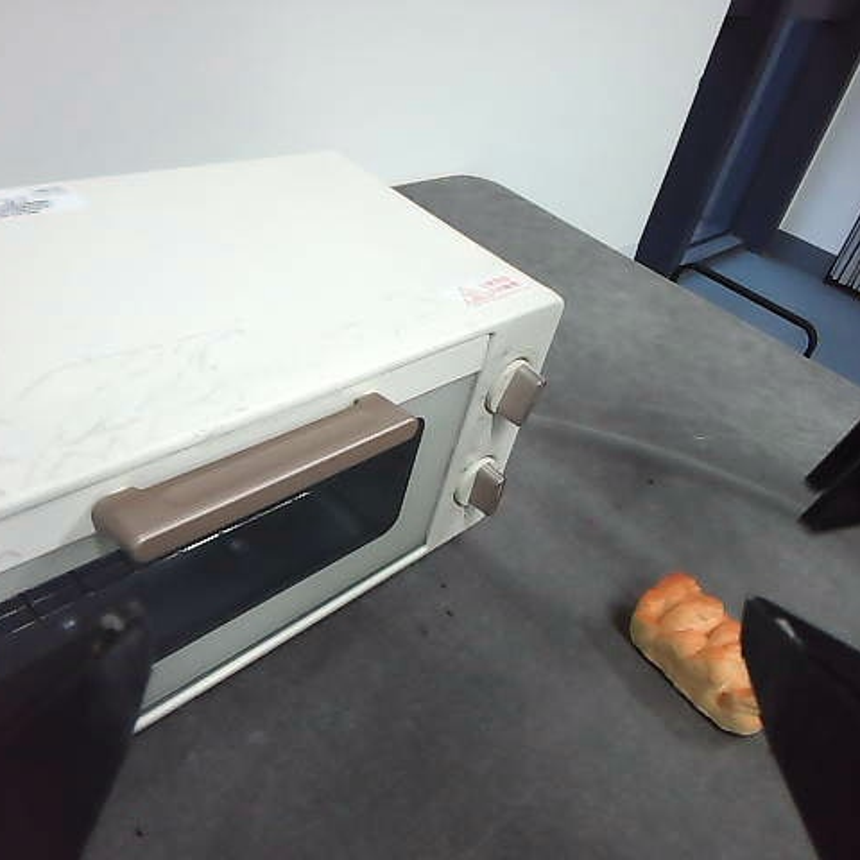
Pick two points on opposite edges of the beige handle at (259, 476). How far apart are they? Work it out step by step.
Physical size ≈ 13.3 cm
Edges: (110, 535), (414, 417)
Apparent size = sqrt((414 - 110)^2 + (535 - 417)^2) = 326 px
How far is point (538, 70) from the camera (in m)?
1.163
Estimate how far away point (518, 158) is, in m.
1.248
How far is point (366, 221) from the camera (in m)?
0.473
